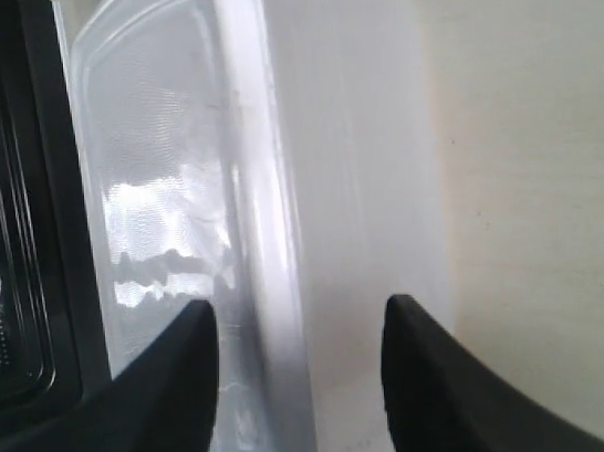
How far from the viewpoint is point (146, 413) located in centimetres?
7.6

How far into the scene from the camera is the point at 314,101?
0.183 meters

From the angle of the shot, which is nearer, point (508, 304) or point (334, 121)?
point (508, 304)

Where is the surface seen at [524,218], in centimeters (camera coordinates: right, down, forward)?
(5.2, -0.2, 12.9)

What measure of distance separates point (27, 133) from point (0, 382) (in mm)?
170

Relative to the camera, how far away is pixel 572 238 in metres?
0.121

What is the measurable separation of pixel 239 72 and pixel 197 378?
0.062m

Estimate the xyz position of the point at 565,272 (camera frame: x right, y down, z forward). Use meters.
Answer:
(0.059, 0.010, 0.124)

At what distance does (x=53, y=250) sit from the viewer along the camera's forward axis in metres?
0.388

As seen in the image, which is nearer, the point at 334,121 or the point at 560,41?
the point at 560,41

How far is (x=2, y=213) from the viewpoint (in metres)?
0.382

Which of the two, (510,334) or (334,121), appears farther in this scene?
(334,121)

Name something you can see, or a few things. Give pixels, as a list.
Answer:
- white plastic container (159, 227)

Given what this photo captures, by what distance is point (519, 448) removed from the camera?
6.4 centimetres

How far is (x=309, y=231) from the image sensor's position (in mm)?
199

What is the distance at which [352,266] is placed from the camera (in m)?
0.183

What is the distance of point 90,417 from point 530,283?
10.0 centimetres

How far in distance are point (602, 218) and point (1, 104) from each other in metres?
0.386
